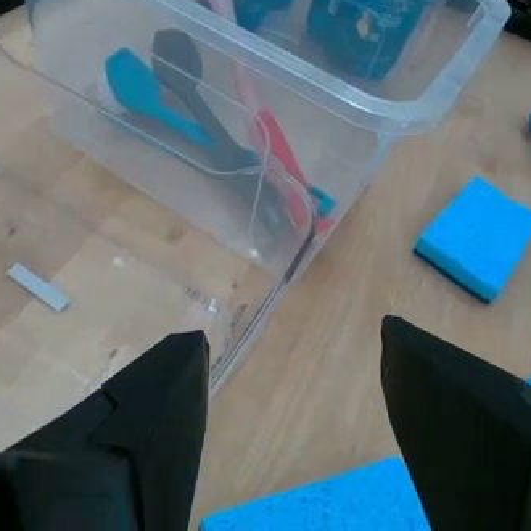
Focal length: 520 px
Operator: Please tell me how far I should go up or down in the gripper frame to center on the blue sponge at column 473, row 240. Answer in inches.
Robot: Go 2.5 in down.
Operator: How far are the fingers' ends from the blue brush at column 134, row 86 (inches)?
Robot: approx 8.4 in
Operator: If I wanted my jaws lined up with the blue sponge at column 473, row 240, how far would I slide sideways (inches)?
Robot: From here, 6.0 in to the right.
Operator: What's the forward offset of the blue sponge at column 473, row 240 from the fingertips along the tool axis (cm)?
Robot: Approximately 24.8 cm.
